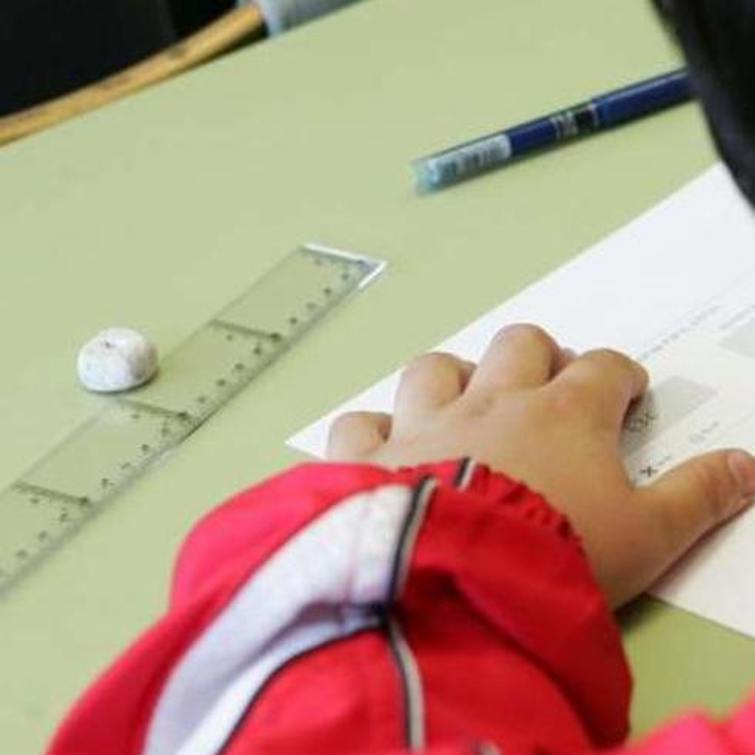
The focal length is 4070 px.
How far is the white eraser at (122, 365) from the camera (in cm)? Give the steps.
Opposite edges: (75, 361), (158, 361)
Real size across the line of sight ≈ 2.5 cm
Size in pixels = 158 - 75 = 83 px
Depth = focal length · real size / size in pixels = 4070 · 2.5 / 83 = 122.6 cm
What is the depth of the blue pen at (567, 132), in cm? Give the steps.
Opposite edges: (415, 179), (689, 81)
Real size across the line of sight ≈ 9.4 cm
Size in pixels = √((689 - 415)² + (179 - 81)²) = 291 px
Depth = focal length · real size / size in pixels = 4070 · 9.4 / 291 = 131.5 cm
